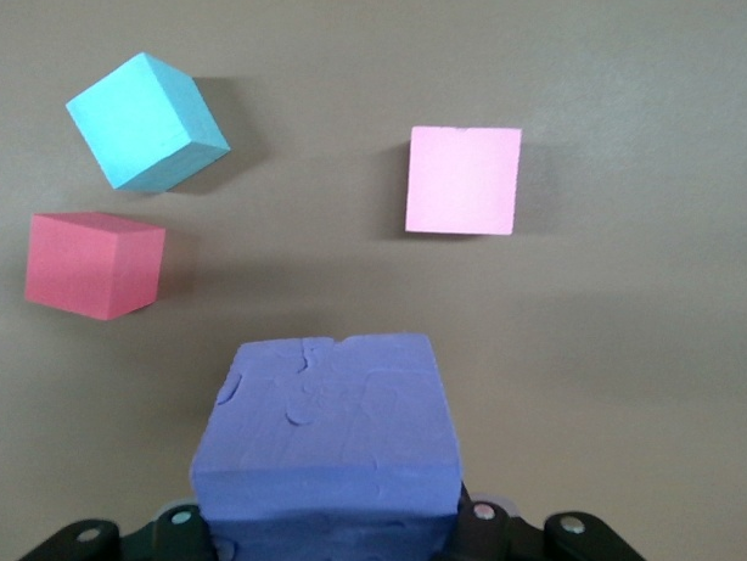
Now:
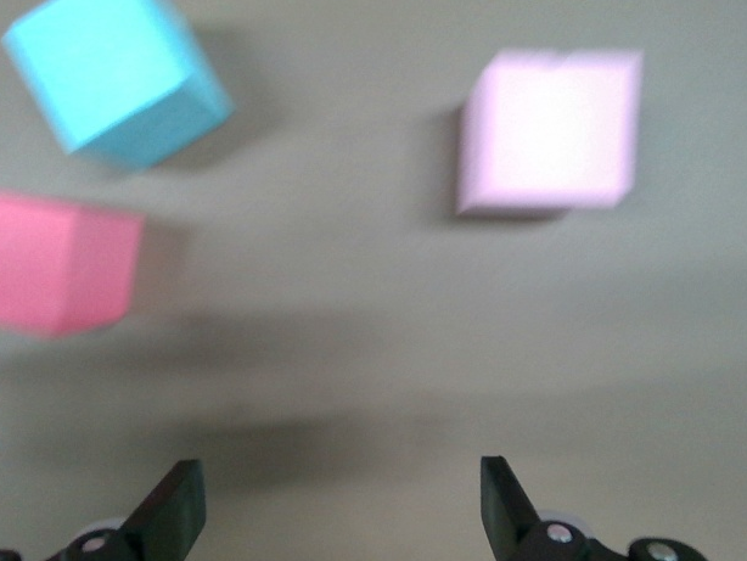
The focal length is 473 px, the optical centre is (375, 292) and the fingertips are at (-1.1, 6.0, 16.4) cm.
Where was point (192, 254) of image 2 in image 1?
[204, 253]
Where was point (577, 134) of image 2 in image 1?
[477, 184]
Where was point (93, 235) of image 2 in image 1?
[131, 248]
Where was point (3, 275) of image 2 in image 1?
[71, 277]
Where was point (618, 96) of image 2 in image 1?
[508, 158]
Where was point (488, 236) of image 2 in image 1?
[429, 248]
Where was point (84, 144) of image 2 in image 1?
[123, 183]
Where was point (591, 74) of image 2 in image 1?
[489, 139]
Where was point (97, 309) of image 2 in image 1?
[136, 298]
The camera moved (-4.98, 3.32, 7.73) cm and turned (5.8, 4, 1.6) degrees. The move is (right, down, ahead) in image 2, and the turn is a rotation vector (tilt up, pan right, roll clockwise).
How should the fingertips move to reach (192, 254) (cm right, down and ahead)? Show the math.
Same point in image 1: (204, 253)
Lens distortion: small
With the camera's turn undone = (204, 253) rotated by (-5.8, -4, -1.6) degrees = (166, 306)
Parallax in y = 306 - 254 = 52 px
Pixels from centre = 306 - 292 = 14 px
Depth = (focal length * move down - pixels from centre * move ahead) / parallax = (473 * 3.32 - 14 * 7.73) / 52 = (1570.36 - 108.22) / 52 = 1462.14 / 52 = 28.1 cm
Right of the camera = (x - centre x) * depth / focal length = (192 - 375) * 28.1 / 473 = -10.9 cm
Down from the camera = (y - centre y) * depth / focal length = (254 - 292) * 28.1 / 473 = -2.3 cm
From the fingertips = (right, down, depth) - fingertips = (-10.9, -2.3, 28.1) - (-1.1, 6.0, 16.4) = (-9.8, -8.3, 11.7) cm
Between the fingers? no
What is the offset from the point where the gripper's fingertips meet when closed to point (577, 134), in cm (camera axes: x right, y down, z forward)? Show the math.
Same point in image 1: (477, 184)
Lens distortion: small
With the camera's turn undone = (477, 184) rotated by (-5.8, -4, -1.6) degrees = (439, 232)
Parallax in x = 439 - 577 = -138 px
Pixels from centre = 439 - 375 = 64 px
Depth = (focal length * move right - pixels from centre * move ahead) / parallax = (473 * (-4.98) - 64 * 7.73) / (-138) = (-2355.54 - 494.72) / (-138) = -2850.26 / (-138) = 20.7 cm
Right of the camera = (x - centre x) * depth / focal length = (577 - 375) * 20.7 / 473 = 8.8 cm
Down from the camera = (y - centre y) * depth / focal length = (134 - 292) * 20.7 / 473 = -6.9 cm
From the fingertips = (right, down, depth) - fingertips = (8.8, -6.9, 20.7) - (-1.1, 6.0, 16.4) = (9.9, -12.9, 4.3) cm
Between the fingers? no
